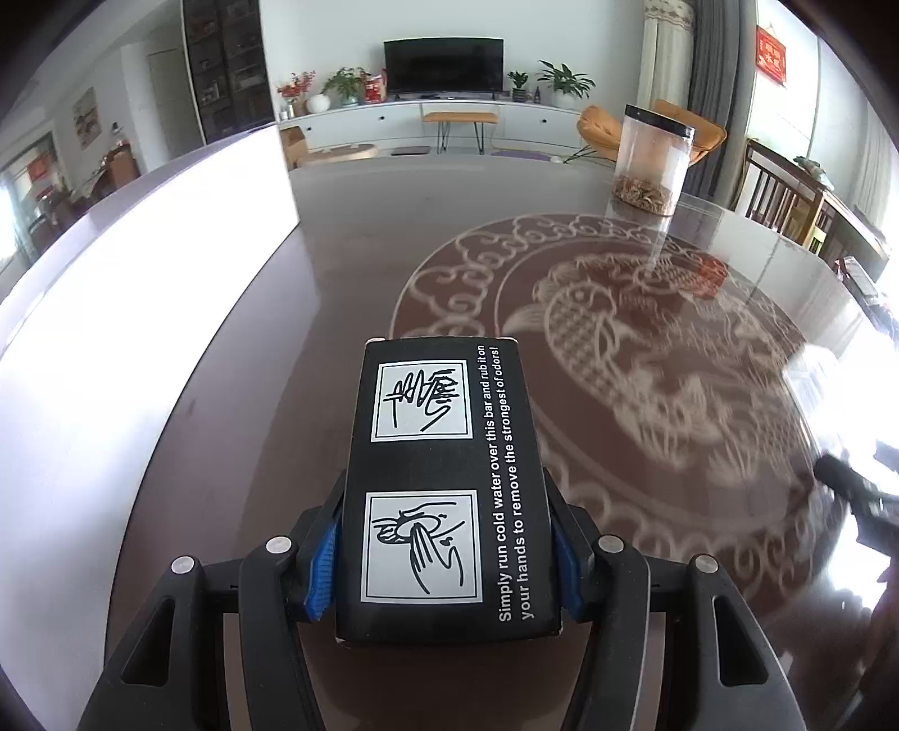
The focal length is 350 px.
Q: Tell me if the black box would slide into a 3 centimeters opening without touching the sides. (yes/no)
A: no
